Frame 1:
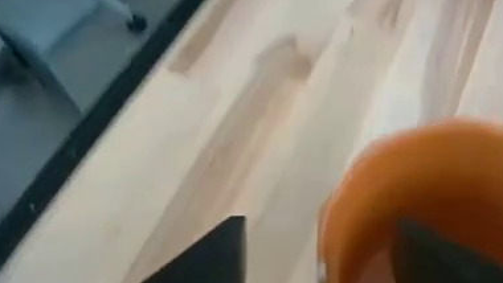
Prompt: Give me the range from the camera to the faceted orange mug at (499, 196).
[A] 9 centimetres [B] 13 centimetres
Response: [B]

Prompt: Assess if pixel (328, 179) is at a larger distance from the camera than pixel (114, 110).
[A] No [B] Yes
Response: [A]

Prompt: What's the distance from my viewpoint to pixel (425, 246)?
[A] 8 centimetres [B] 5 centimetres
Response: [A]

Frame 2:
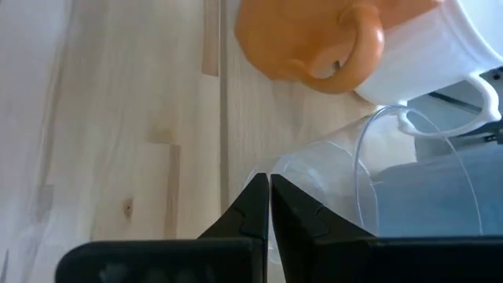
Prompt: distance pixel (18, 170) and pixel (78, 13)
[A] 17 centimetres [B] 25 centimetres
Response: [A]

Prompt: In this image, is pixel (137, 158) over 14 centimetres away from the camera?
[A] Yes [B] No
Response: [A]

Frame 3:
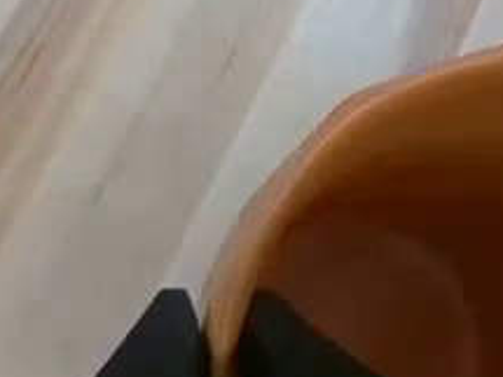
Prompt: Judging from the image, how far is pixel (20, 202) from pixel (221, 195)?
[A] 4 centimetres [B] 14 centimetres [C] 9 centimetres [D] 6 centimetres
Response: [D]

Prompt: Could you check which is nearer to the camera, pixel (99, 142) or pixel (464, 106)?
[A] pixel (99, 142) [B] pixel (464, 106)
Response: [B]

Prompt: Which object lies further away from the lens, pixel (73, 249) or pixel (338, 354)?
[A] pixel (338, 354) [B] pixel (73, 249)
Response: [B]

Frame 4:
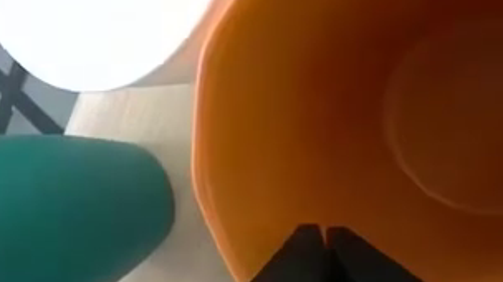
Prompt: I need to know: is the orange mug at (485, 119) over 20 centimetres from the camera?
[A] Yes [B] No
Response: [B]

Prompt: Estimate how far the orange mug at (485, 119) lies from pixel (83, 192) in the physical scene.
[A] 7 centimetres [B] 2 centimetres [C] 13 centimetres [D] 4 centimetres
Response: [C]

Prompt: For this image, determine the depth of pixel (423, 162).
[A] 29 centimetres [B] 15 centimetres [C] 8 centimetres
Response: [B]

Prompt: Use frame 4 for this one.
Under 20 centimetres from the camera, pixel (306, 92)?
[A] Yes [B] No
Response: [A]

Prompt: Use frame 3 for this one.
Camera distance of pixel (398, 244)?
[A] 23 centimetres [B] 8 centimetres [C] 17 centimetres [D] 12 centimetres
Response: [C]

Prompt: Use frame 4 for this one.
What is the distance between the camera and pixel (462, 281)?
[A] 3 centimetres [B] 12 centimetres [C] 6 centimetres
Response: [B]

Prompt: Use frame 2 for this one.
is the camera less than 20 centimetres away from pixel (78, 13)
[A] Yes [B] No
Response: [B]

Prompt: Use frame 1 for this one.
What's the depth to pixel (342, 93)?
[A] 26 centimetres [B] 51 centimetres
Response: [A]

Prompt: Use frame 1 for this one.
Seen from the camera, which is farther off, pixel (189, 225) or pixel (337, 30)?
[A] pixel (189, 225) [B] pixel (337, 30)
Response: [B]

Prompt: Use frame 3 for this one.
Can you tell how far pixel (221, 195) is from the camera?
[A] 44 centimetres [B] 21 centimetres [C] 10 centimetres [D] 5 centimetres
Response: [B]

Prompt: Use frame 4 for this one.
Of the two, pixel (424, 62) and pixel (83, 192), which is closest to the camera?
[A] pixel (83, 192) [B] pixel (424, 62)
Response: [B]

